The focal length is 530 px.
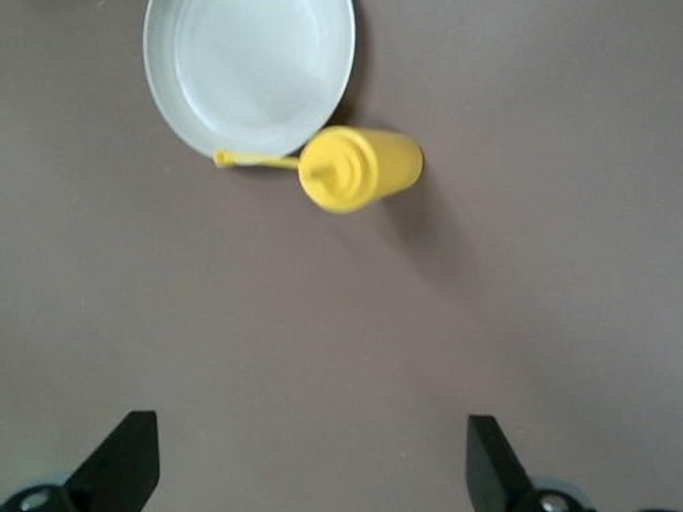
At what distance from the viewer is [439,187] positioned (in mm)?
418

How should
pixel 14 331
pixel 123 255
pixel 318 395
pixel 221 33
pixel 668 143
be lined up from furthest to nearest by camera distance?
pixel 14 331, pixel 123 255, pixel 318 395, pixel 221 33, pixel 668 143

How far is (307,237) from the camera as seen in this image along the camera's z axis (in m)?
0.469

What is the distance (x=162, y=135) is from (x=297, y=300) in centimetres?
20.4

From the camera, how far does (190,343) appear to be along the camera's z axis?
53.6cm

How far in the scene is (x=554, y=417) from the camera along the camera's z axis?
42.2cm

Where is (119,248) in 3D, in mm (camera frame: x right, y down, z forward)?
(-228, -8, 545)

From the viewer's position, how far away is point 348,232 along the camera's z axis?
45.4cm

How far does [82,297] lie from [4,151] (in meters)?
0.182

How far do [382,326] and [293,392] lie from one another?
115mm

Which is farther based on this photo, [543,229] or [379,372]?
[379,372]

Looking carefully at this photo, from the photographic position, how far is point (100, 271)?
0.560 metres

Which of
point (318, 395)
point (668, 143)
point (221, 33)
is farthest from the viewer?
point (318, 395)

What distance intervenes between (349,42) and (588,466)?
38.3 centimetres

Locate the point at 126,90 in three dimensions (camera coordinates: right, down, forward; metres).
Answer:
(-0.208, -0.161, 0.506)

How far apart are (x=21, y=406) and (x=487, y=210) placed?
0.589 meters

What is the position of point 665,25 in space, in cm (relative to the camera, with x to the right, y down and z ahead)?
(22.1, -15.8, 34.6)

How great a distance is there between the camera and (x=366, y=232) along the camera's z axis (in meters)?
0.448

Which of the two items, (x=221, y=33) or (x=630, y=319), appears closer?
(x=630, y=319)

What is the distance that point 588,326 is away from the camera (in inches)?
15.73

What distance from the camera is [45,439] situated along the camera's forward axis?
63.7 cm

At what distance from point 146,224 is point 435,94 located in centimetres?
30.8

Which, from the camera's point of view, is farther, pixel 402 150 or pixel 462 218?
pixel 462 218
